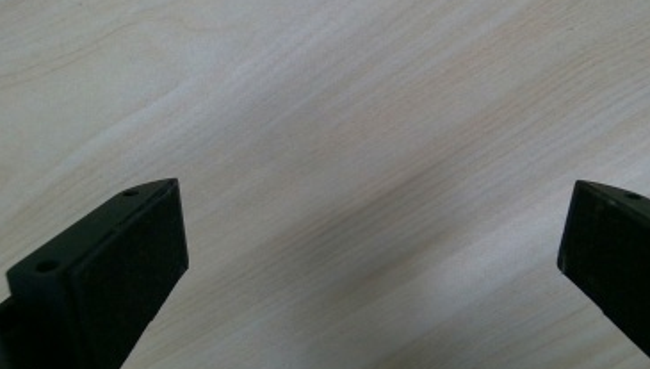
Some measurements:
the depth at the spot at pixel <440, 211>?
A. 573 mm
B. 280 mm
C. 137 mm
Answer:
C
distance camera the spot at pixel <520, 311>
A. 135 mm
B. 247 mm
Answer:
A
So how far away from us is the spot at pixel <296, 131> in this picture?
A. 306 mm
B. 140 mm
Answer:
B
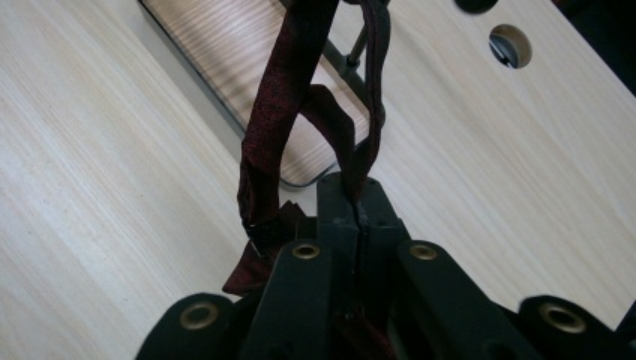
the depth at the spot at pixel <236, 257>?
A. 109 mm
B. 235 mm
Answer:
B
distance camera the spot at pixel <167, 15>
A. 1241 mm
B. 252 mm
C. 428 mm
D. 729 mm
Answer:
B
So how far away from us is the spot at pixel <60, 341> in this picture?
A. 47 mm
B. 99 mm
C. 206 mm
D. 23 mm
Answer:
C
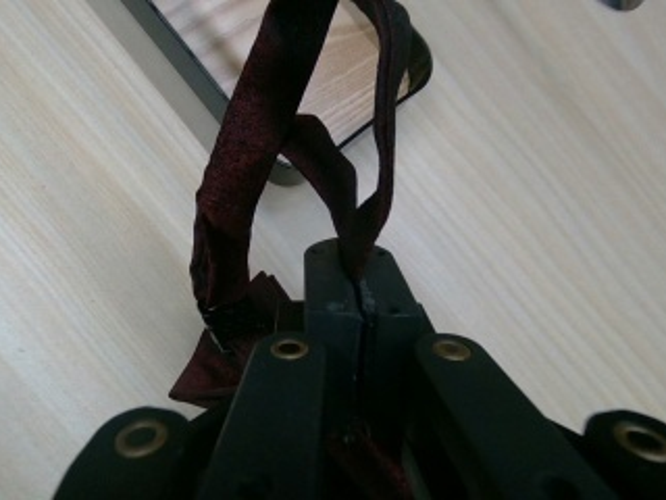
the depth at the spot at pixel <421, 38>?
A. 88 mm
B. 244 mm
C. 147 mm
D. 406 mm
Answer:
B
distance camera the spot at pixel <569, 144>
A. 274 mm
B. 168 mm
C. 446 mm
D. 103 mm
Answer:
A
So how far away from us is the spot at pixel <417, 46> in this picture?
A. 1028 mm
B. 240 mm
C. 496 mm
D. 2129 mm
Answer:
B
